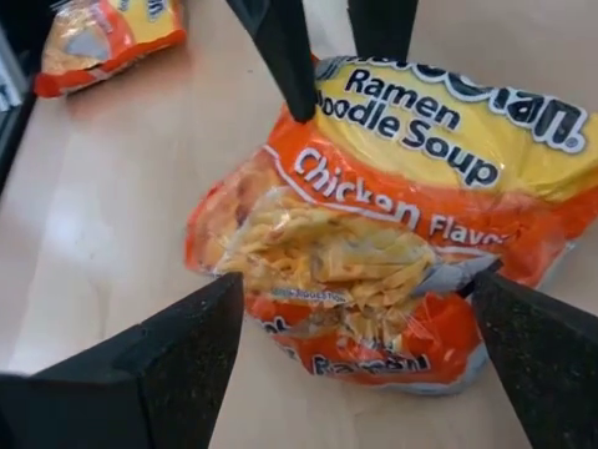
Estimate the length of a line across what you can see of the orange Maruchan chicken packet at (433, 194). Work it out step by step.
Actual size ≈ 8.3 cm
Edges: (317, 98), (539, 281)
Size in pixels = sqrt((539 - 317)^2 + (281 - 98)^2) = 288 px
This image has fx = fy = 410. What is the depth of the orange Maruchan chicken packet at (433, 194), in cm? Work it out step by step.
Depth = focal length * actual size / size in pixels = 410 * 8.3 / 288 = 11.8 cm
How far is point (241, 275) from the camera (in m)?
0.10
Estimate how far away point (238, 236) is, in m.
0.12
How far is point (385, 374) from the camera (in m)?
0.11
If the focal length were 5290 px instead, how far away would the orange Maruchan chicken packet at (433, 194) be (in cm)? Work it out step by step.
Depth = focal length * actual size / size in pixels = 5290 * 8.3 / 288 = 152.5 cm
